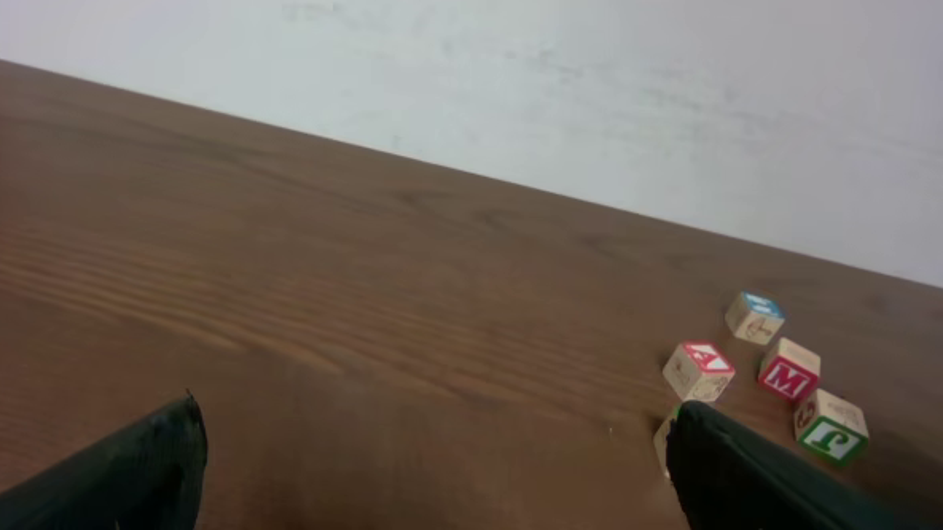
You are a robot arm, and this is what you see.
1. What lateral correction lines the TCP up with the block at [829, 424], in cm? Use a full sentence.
The arm's lateral step to align the jaws with the block at [829, 424] is 25.7 centimetres right.
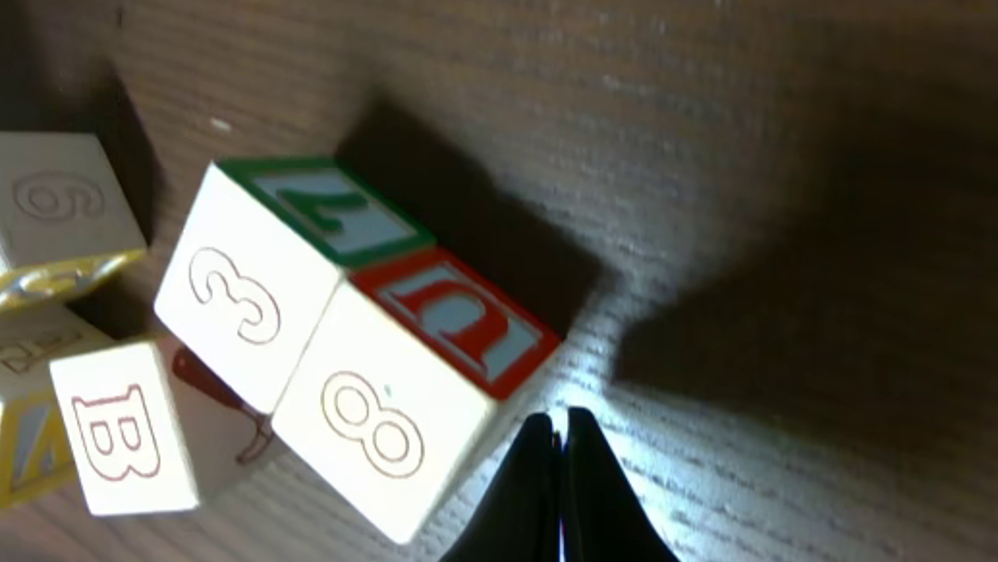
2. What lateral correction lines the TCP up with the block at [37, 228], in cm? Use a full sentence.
The arm's lateral step to align the jaws with the block at [37, 228] is 10.4 centimetres left.
